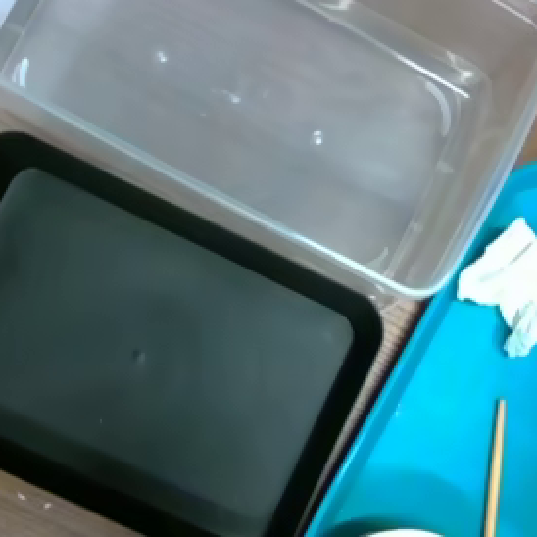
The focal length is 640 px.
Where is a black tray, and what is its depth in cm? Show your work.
Pixel: (116, 361)
Edges: (59, 495), (184, 231)
Apparent size = √((184 - 59)² + (495 - 231)²) = 292 px
Actual size ≈ 18.8 cm
Depth = focal length · actual size / apparent size = 640 · 18.8 / 292 = 41.2 cm
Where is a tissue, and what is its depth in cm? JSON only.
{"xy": [522, 283], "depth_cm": 41.2}
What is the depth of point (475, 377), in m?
0.433
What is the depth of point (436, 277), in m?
0.332
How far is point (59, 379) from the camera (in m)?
0.409
